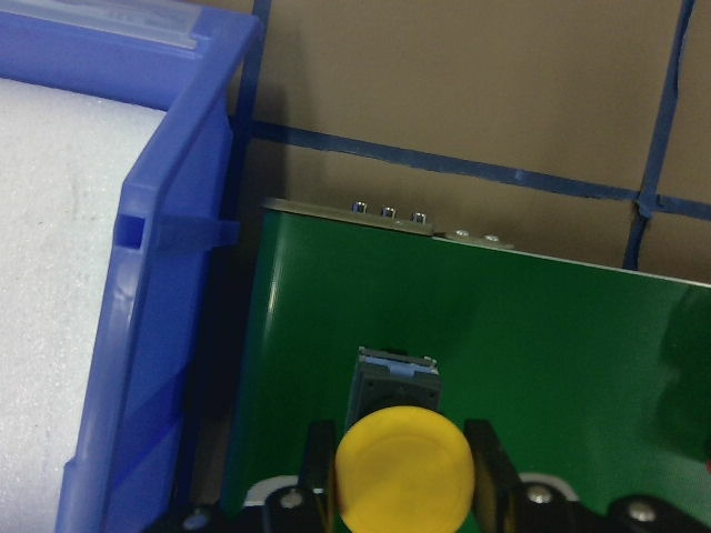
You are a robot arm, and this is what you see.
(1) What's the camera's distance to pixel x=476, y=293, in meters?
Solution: 0.237
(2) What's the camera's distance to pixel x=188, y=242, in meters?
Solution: 0.214
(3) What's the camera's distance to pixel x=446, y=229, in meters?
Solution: 0.307
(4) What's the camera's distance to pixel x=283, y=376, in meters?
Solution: 0.238
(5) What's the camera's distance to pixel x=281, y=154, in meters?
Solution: 0.302
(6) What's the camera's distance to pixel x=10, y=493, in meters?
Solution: 0.281
